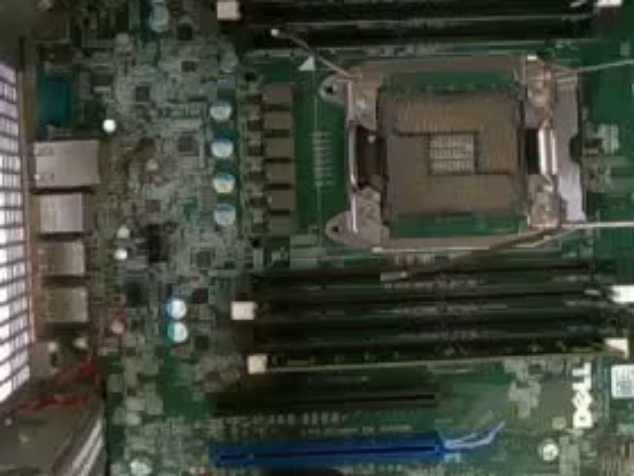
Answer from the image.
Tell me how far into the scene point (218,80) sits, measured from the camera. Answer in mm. 350 mm.
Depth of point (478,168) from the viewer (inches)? 14.1 in.
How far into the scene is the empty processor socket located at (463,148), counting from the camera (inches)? 14.1 in.
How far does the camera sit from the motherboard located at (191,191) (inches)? 13.8 in.
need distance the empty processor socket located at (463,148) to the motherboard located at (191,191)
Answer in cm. 10.9 cm.
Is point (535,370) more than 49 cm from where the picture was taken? No.
